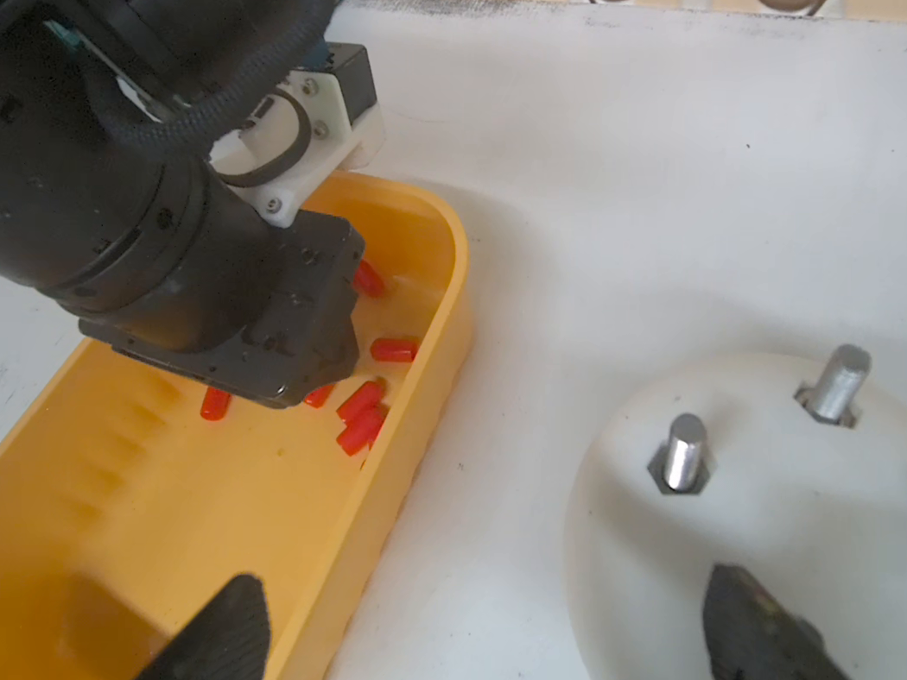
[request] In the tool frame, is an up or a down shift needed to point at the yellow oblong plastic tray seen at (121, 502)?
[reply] down
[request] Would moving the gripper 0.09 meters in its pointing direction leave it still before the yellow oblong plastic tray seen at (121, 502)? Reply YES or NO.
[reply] YES
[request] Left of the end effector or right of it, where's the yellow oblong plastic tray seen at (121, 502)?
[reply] left
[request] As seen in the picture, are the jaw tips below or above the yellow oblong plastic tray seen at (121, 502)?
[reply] below
